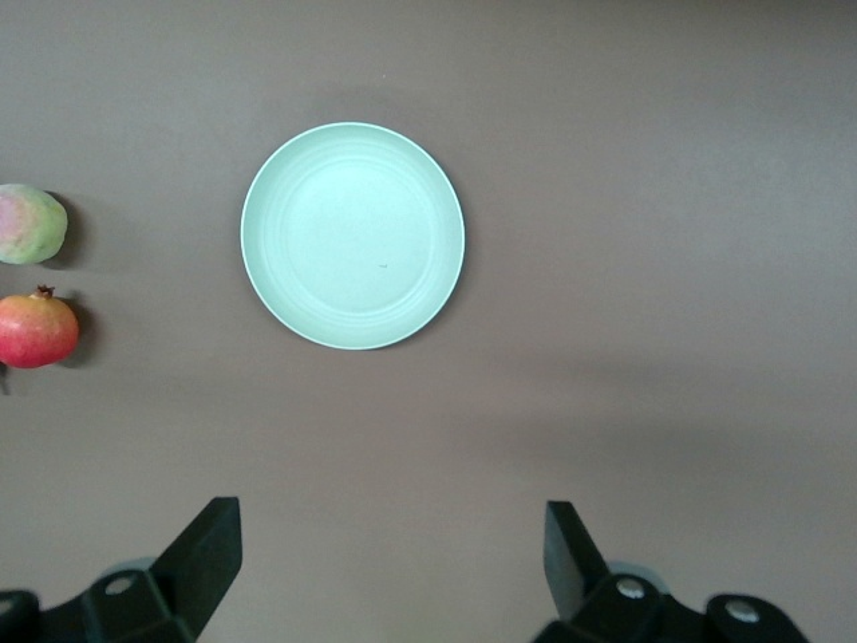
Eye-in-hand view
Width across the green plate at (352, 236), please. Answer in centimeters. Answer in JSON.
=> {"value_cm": 22.9}
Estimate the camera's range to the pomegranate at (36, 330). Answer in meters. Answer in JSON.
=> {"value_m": 0.508}
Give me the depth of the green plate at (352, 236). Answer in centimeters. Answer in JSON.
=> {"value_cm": 54.4}
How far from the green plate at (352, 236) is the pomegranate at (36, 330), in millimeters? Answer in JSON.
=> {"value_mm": 325}
